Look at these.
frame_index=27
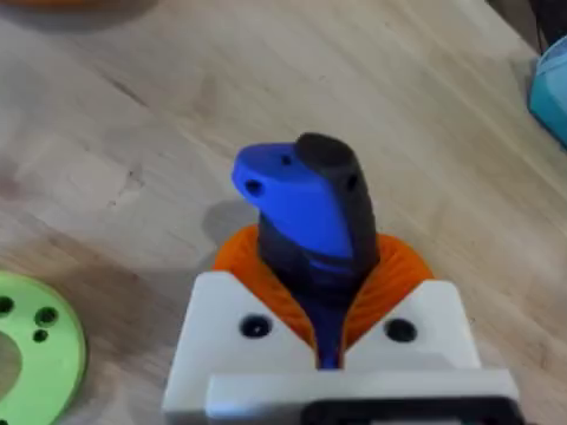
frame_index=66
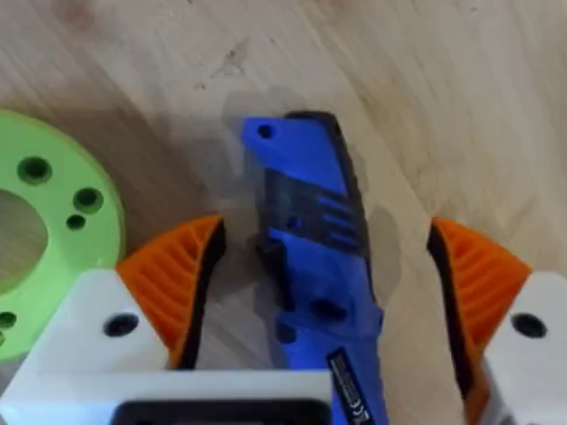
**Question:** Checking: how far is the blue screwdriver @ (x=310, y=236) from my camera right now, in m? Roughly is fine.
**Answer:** Approximately 0.19m.

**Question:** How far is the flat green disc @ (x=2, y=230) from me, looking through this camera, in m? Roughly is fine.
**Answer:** Approximately 0.17m.

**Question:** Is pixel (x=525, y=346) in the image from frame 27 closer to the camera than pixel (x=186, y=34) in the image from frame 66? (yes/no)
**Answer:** No.

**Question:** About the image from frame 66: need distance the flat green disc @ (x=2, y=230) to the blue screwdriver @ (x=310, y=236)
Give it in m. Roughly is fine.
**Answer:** Approximately 0.12m.

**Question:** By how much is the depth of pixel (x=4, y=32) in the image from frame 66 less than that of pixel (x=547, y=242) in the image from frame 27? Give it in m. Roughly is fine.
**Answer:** 0.27m.

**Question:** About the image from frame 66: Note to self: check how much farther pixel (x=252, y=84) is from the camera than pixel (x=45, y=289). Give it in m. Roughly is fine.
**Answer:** Approximately 0.04m.

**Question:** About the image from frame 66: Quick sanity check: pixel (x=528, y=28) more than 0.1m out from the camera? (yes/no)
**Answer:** Yes.

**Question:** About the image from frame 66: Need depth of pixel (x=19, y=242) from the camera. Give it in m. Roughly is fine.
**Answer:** Approximately 0.17m.

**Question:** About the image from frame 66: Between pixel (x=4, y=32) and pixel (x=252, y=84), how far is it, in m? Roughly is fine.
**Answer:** Approximately 0.10m.

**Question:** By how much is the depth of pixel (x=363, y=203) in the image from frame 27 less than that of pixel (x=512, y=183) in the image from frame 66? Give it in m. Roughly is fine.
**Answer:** 0.15m.

